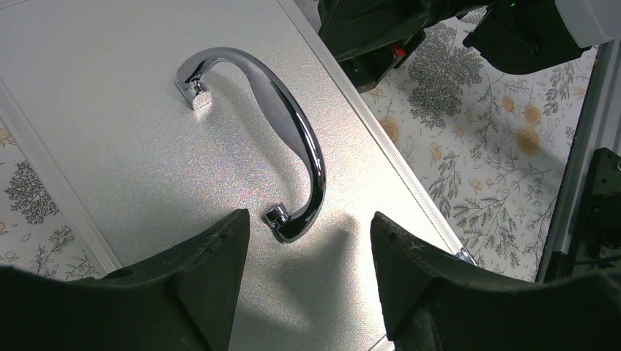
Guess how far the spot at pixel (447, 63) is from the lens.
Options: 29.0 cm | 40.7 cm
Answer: 40.7 cm
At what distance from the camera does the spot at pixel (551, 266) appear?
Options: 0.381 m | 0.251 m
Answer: 0.381 m
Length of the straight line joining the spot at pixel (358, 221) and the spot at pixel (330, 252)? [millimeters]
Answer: 23 mm
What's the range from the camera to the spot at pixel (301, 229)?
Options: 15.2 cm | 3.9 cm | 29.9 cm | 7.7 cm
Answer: 15.2 cm
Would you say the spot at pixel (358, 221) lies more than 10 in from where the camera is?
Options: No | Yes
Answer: No
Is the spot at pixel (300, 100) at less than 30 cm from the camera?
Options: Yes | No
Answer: Yes
